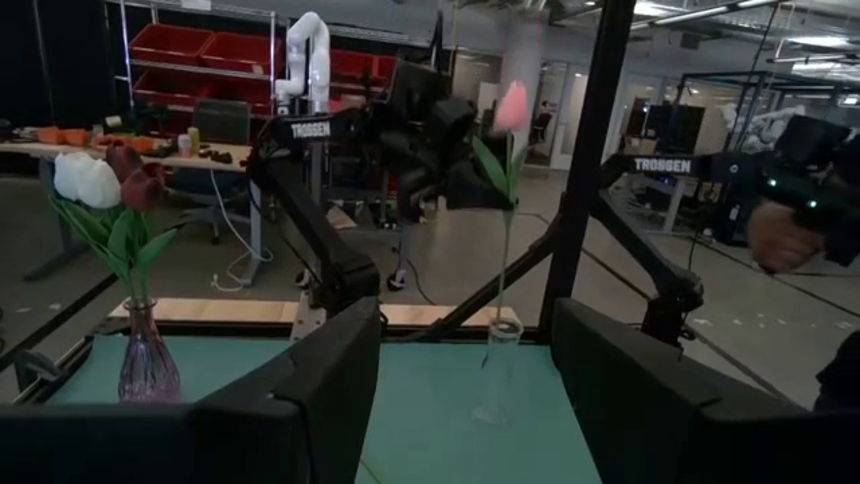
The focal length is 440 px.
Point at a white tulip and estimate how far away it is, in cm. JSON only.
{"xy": [97, 182], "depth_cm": 40.9}
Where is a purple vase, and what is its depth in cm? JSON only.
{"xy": [148, 374], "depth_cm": 53.8}
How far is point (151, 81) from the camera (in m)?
3.625
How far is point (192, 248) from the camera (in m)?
3.302
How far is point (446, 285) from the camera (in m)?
3.117
